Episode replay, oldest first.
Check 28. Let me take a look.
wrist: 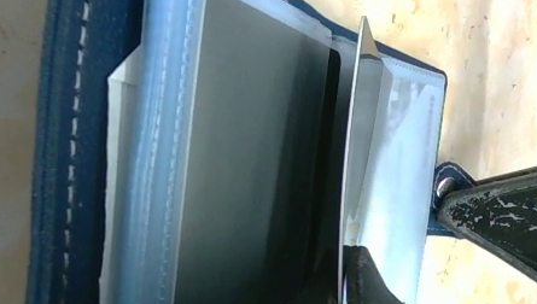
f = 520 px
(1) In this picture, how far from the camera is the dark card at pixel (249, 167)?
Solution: about 11.1 cm
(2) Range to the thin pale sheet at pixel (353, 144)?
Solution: about 14.4 cm
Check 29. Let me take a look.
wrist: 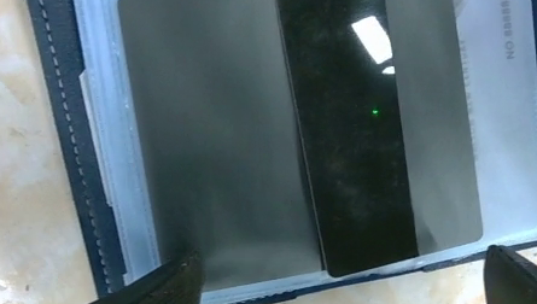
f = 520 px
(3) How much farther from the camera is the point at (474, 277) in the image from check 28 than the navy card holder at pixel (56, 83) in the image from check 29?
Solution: 10.2 cm
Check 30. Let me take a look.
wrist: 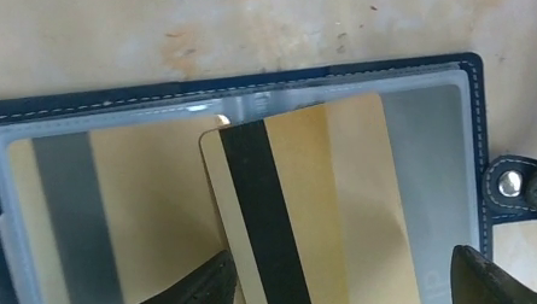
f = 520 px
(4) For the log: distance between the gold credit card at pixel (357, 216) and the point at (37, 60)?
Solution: about 10.0 cm
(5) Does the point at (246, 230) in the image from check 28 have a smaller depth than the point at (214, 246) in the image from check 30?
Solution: yes
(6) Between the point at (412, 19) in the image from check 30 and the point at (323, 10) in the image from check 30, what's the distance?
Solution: about 3.1 cm
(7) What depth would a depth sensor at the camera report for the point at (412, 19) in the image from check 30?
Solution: about 16.9 cm
